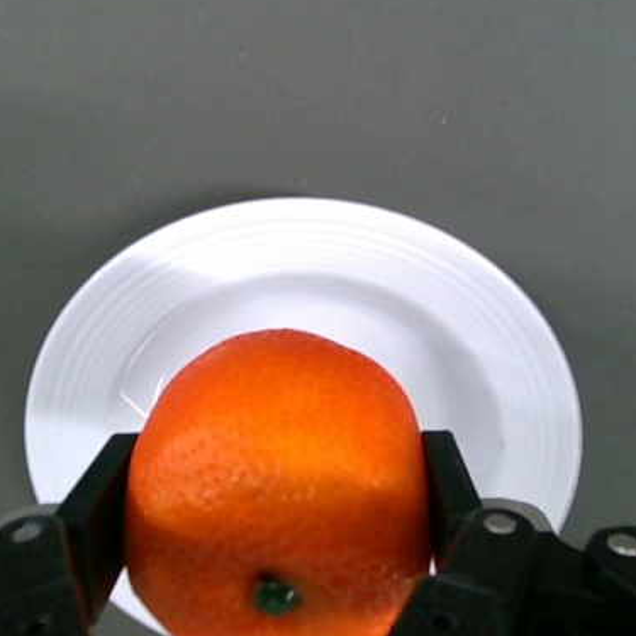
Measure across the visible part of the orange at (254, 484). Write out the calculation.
Physical size ≈ 6.1 cm
Endpoints: (128, 484), (426, 484)
Apparent size = 426 - 128 = 298 px
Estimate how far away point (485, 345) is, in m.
0.25
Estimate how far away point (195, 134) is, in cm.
25.6
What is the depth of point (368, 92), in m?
0.25
